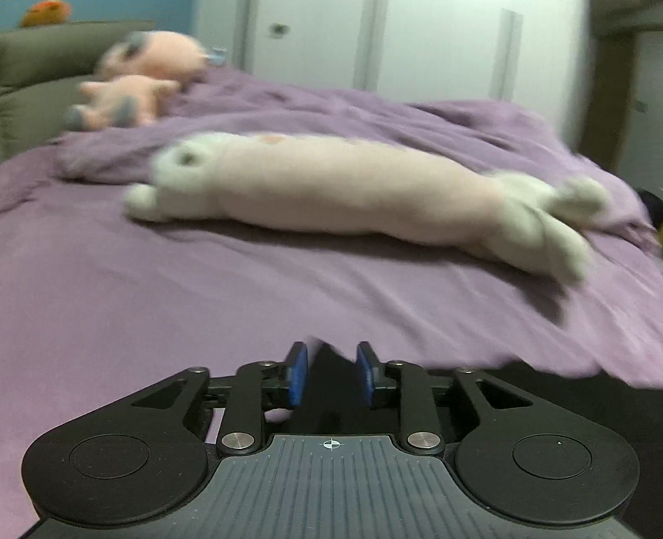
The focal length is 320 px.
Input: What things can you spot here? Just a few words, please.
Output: Bed, purple bedding, plush toys, white cabinet doors, gripper.
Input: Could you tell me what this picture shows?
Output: A robot gripper is in front of a bed with purple bedding, where a long plush toy lies across the covers and more soft toys sit near the headboard.
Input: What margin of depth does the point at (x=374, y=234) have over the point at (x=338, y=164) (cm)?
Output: Approx. 7.5 cm
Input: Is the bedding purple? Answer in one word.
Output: Yes
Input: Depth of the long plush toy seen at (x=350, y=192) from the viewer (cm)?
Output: Approx. 35.1 cm
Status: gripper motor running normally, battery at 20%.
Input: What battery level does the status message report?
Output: The battery is at 20%.
